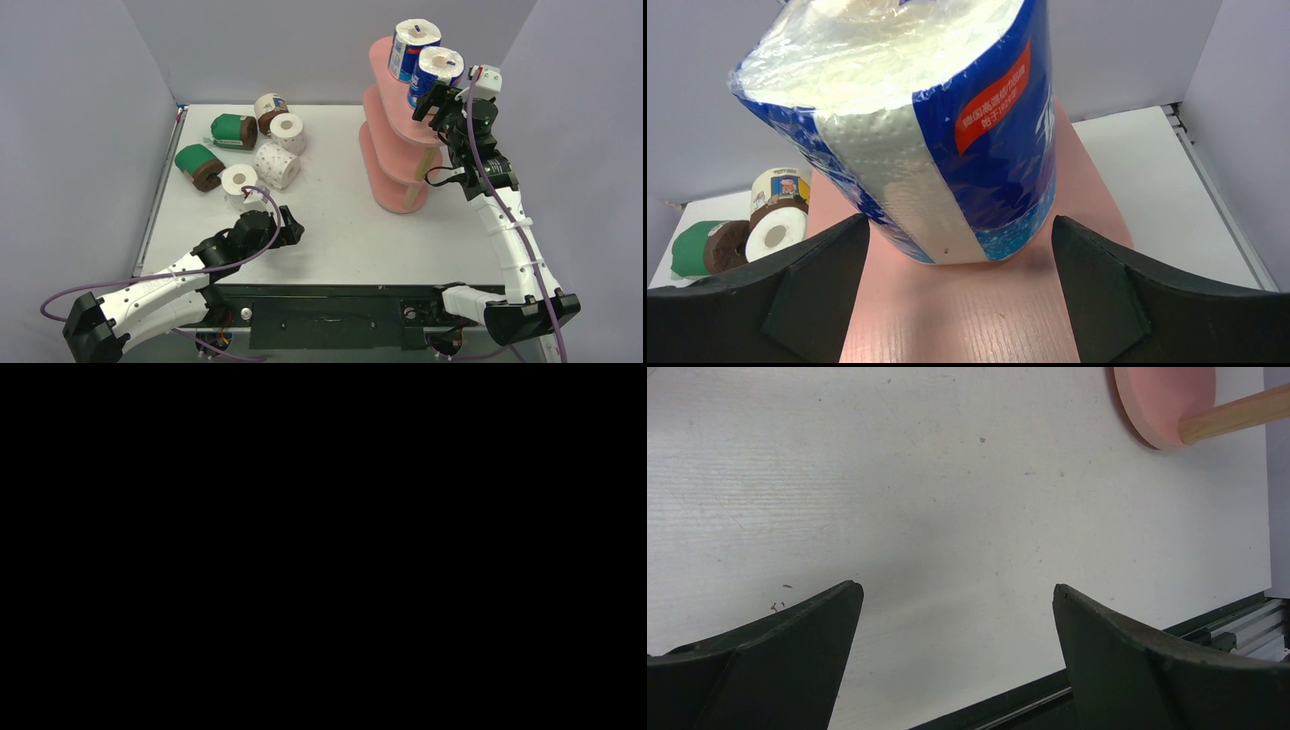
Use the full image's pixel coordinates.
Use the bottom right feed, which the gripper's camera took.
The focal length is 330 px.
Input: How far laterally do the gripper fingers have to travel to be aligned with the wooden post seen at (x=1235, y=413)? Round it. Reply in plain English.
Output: With respect to the gripper tips, the lateral displacement of the wooden post seen at (x=1235, y=413) is 27 cm to the right.
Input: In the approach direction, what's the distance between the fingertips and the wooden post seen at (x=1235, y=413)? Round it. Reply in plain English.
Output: Projected onto the approach axis, the distance from the fingertips to the wooden post seen at (x=1235, y=413) comes to 23 cm.
